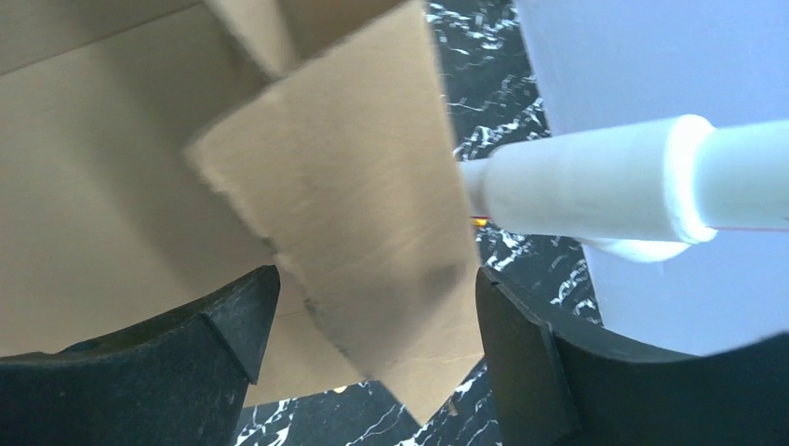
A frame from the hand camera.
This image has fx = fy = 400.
| camera-to-box located at column 373, row 242 distance (cm) | 12.5 |
